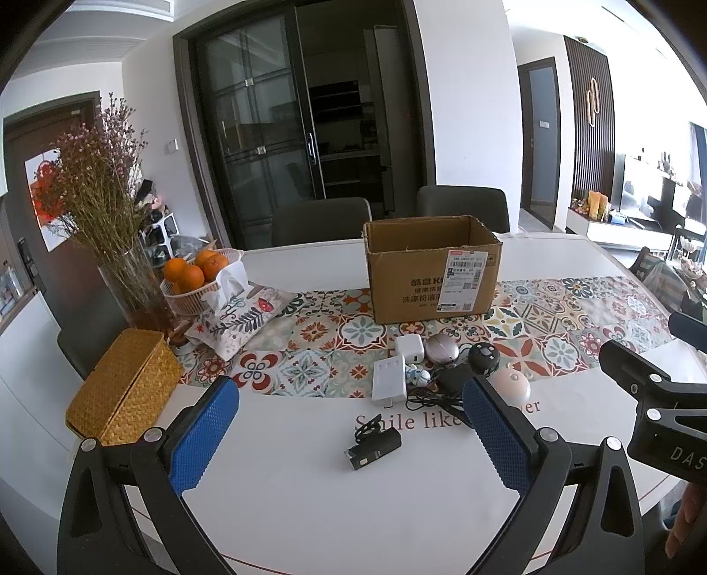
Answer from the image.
| range to pixel (x=158, y=157) | 1411mm |
| range to pixel (x=573, y=213) | 1951mm |
| range to pixel (x=406, y=270) | 429mm |
